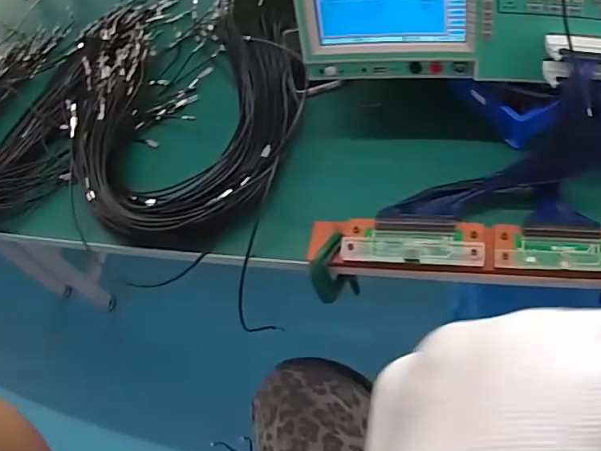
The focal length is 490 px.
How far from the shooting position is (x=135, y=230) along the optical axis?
1.906 ft

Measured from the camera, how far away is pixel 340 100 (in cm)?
63.1

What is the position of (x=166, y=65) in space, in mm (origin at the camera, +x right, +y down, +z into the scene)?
(-230, -258, 761)

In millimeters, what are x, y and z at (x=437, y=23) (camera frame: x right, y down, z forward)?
(129, -204, 452)

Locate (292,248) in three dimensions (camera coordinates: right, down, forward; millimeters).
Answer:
(-9, 25, 532)

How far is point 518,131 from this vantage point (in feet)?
1.611

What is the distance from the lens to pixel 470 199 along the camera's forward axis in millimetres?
482

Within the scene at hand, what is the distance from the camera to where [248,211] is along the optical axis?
0.538 m

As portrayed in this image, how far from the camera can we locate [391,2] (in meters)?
0.452

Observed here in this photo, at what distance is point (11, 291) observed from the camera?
1.552m

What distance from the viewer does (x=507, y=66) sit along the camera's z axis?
1.495ft

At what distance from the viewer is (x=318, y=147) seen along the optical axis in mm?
599
